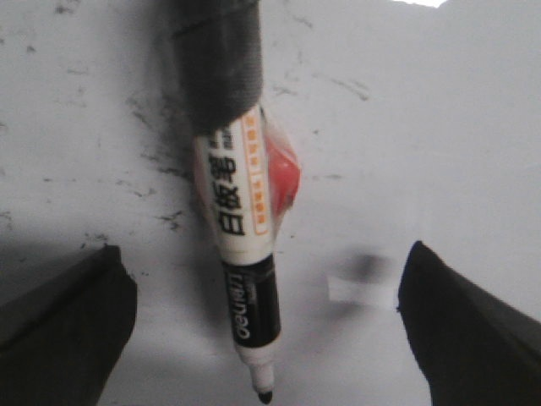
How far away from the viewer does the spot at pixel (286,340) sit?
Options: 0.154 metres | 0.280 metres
0.154 metres
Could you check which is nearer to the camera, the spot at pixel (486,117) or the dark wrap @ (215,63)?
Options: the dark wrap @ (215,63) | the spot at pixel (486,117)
the dark wrap @ (215,63)
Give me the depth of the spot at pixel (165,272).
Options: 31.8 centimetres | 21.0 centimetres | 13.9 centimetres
13.9 centimetres
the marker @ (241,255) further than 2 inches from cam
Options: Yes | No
Yes
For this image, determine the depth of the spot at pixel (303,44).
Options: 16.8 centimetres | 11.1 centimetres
11.1 centimetres
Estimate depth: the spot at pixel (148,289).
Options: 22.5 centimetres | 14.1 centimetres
14.1 centimetres
